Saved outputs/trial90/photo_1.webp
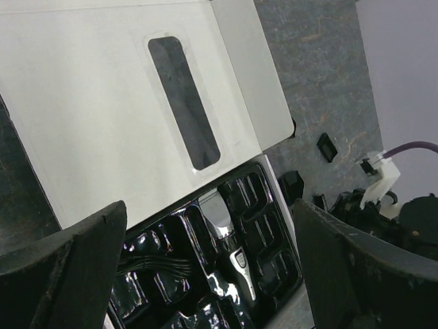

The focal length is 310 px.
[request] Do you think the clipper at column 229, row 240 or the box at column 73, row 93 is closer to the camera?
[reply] The box.
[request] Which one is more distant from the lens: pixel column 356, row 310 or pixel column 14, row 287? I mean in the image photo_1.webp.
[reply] Pixel column 356, row 310.
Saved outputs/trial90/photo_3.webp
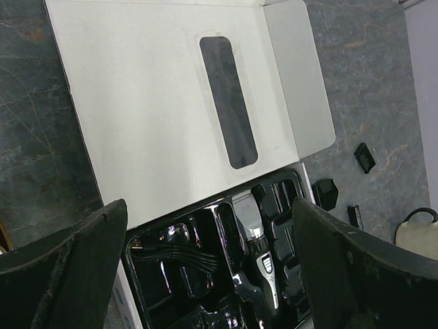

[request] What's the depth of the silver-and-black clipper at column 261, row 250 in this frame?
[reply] 379 mm.
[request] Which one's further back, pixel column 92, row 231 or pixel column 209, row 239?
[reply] Pixel column 209, row 239.
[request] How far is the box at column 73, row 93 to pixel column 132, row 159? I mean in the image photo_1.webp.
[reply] 79 mm.
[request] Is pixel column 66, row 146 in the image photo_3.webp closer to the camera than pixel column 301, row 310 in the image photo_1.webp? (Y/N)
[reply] Y.
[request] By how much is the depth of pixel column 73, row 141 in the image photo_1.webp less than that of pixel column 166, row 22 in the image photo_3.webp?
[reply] 49 mm.
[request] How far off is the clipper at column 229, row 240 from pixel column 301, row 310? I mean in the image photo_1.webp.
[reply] 242 mm.
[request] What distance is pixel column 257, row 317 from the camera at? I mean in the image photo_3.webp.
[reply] 365 mm.
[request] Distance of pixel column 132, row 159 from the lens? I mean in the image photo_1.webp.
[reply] 301 mm.
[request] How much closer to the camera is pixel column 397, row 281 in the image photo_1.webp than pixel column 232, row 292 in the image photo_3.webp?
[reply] 286 mm.
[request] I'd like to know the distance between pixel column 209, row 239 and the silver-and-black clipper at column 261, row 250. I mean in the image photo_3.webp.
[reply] 72 mm.
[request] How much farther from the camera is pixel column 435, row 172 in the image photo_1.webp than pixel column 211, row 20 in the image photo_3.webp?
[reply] 421 mm.
